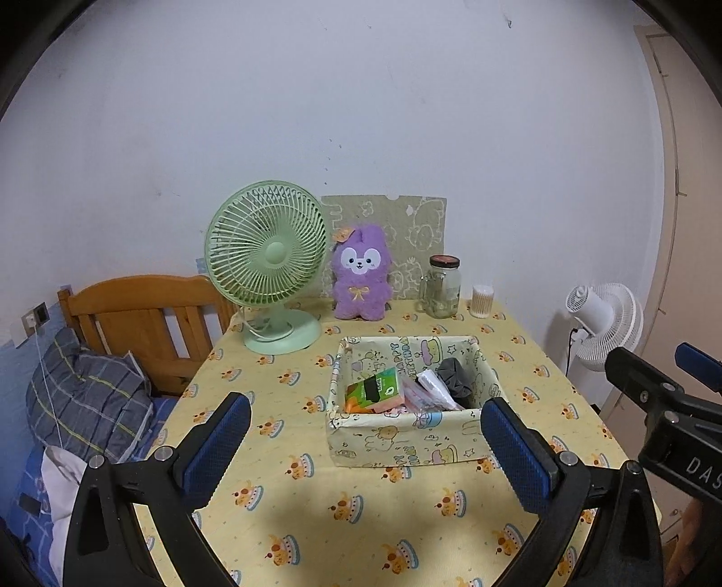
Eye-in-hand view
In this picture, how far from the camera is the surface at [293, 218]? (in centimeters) 41
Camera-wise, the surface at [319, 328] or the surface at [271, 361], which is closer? surface at [271, 361]
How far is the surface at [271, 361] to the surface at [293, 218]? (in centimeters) 27
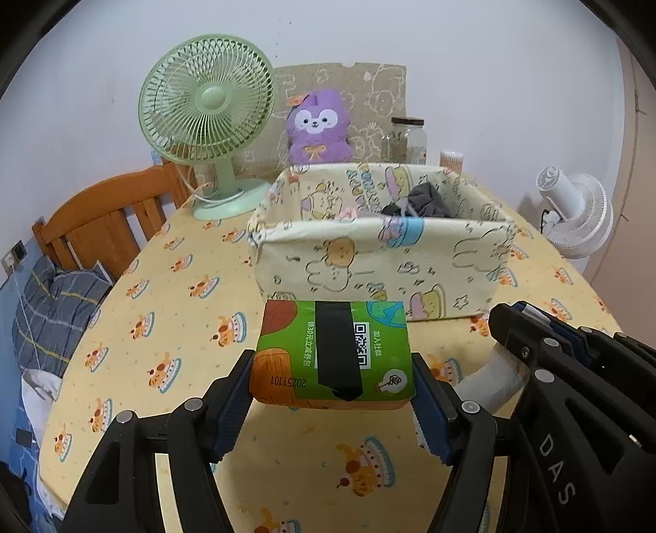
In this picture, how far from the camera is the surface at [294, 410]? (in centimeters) 15
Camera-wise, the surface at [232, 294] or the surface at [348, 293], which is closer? surface at [348, 293]
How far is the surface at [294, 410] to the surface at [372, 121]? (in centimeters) 62
